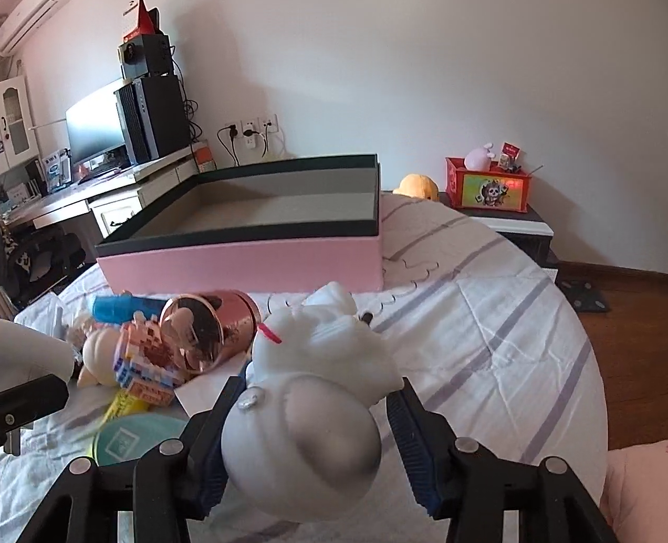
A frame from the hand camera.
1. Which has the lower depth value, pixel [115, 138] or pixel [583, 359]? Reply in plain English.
Pixel [583, 359] is closer.
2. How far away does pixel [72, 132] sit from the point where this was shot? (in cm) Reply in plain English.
About 122.5 centimeters.
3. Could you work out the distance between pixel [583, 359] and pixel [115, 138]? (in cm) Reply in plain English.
Somewhere around 179.7 centimeters.
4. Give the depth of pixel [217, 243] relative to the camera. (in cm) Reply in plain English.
That's 24.2 centimeters.
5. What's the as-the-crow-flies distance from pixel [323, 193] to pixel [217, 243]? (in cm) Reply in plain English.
Approximately 23.3 centimeters.
